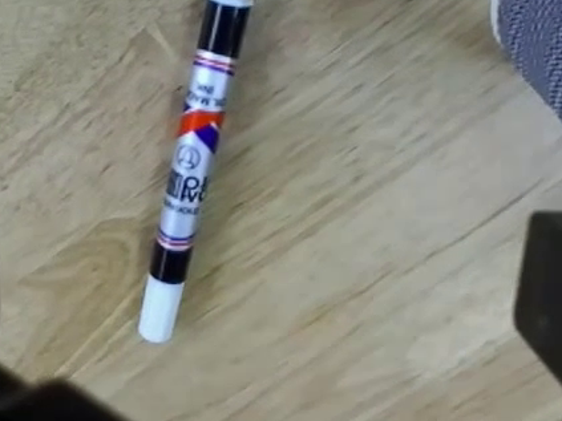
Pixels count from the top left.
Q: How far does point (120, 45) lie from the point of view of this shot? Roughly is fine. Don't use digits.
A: thirty-five centimetres
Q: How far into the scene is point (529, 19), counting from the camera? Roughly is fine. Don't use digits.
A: thirty-three centimetres
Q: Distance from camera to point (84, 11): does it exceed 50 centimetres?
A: no
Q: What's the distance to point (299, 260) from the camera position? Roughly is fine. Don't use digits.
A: forty-one centimetres
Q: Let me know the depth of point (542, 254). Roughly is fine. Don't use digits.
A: seventeen centimetres
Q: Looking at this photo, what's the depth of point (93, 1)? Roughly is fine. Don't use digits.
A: thirty-four centimetres
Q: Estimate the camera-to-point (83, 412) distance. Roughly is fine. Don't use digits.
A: nine centimetres
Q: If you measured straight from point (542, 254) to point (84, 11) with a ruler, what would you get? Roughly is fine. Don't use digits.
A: twenty-two centimetres
